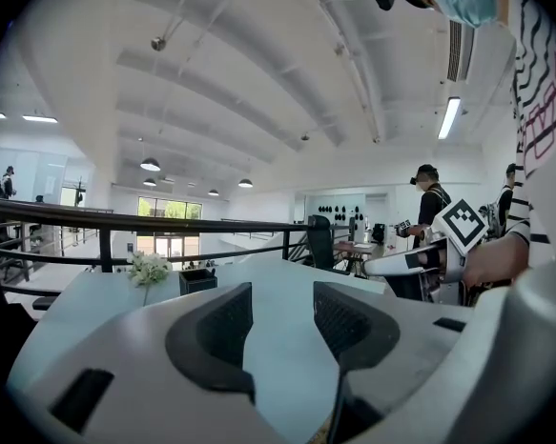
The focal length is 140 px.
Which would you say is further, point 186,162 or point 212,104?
point 186,162

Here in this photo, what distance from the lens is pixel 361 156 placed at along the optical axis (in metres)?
3.886

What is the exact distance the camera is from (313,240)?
61.27 inches

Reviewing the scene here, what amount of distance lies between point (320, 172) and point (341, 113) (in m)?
2.120

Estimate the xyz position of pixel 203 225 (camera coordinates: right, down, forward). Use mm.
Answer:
(-472, 25, 866)

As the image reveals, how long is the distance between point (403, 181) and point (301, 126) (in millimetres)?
3454

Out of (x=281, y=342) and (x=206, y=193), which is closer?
(x=281, y=342)

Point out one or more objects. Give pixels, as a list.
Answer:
- holder (198, 280)

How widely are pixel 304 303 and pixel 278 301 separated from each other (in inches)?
3.88

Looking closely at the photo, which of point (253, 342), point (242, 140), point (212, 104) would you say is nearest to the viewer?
point (253, 342)

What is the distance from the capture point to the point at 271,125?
12.756ft

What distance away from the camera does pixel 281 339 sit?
1.050 feet

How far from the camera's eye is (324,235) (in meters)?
1.739

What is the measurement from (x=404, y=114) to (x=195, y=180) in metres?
8.100

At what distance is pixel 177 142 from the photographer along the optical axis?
4.242 m

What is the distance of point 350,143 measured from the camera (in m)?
4.063

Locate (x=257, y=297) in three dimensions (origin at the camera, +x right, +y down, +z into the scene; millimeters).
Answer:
(-85, 300, 537)

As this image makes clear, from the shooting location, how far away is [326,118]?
3234 millimetres
